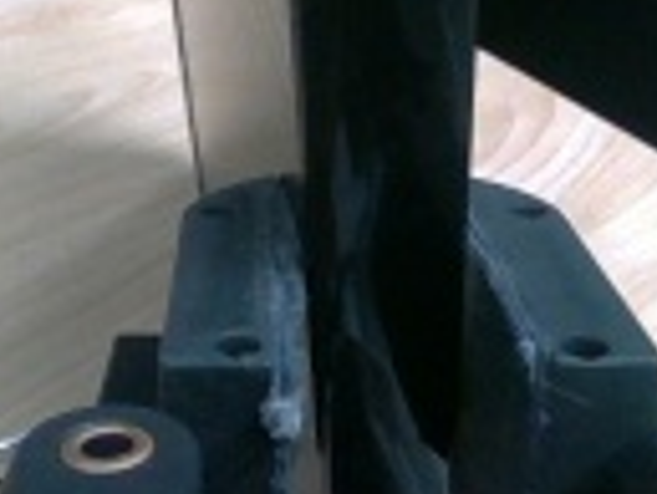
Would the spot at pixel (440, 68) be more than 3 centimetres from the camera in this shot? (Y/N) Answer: Y
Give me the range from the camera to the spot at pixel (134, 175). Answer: The spot at pixel (134, 175) is at a depth of 41.2 centimetres.
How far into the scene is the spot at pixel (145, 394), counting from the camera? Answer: From the viewpoint of this photo, the spot at pixel (145, 394) is 9.1 centimetres away.
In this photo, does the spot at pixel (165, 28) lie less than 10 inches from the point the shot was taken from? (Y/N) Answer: N
